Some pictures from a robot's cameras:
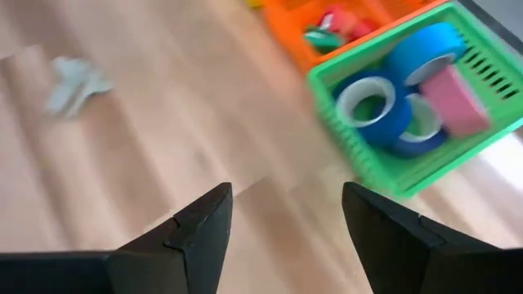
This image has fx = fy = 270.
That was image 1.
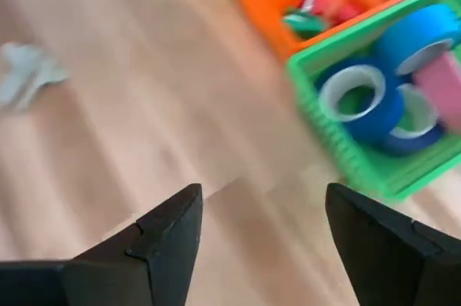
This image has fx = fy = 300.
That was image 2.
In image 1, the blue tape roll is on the right.
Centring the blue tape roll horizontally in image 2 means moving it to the left.
